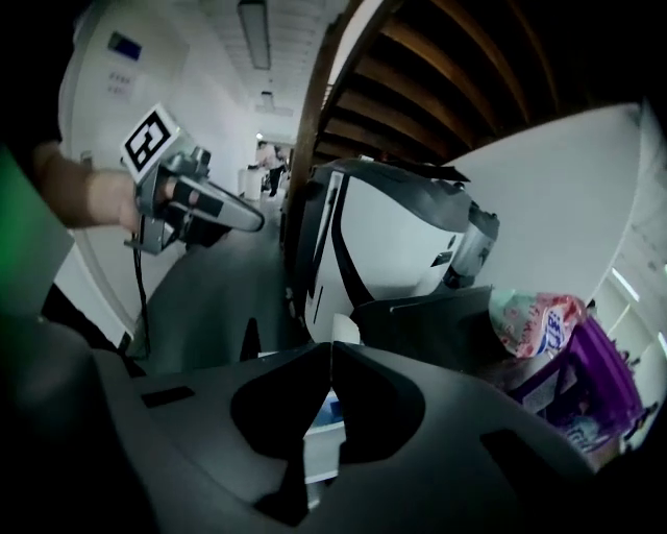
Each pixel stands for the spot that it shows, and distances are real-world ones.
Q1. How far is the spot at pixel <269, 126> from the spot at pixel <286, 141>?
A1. It's about 1.9 feet.

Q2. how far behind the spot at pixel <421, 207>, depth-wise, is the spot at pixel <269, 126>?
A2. My estimate is 8.8 feet.

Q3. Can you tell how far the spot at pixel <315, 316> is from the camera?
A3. It's 2.4 feet away.

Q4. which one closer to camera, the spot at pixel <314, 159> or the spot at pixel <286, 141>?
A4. Going with the spot at pixel <314, 159>.

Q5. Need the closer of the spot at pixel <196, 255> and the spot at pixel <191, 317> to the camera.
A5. Pretty sure it's the spot at pixel <191, 317>.

